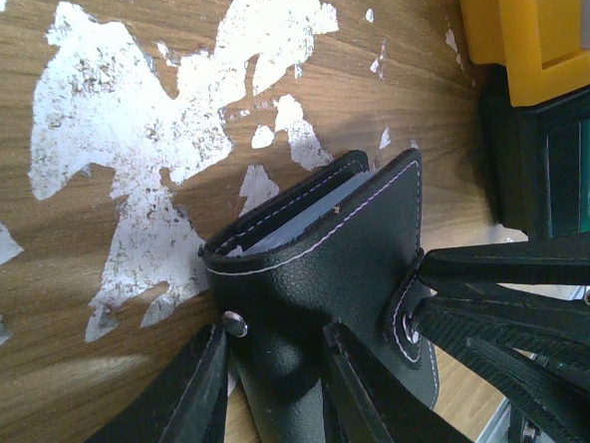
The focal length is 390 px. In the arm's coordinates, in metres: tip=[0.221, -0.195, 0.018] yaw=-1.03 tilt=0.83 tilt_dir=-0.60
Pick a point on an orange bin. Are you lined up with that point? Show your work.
Orange bin: pixel (520, 8)
Spot straight below the gripper: (272, 348)
Gap right in the picture ≈ 0.105 m
Gap up in the picture ≈ 0.098 m
Picture right, in the arm's axes = (cos(yaw), sin(yaw)) = (cos(-1.03), sin(-1.03)) = (0.515, -0.857)
Picture up, in the arm's axes = (-sin(yaw), cos(yaw)) = (0.857, 0.515)
Move = gap right × picture right + gap up × picture up = 0.105 × (0.515, -0.857) + 0.098 × (0.857, 0.515) = (0.138, -0.040) m
Goal = tip + move = (0.221, -0.195) + (0.138, -0.040) = (0.359, -0.235) m
Length of the move = √(0.138² + (-0.040)²) = 0.144 m
Lined up (within 0.02 m)? 0.144 ≥ 0.02, so no
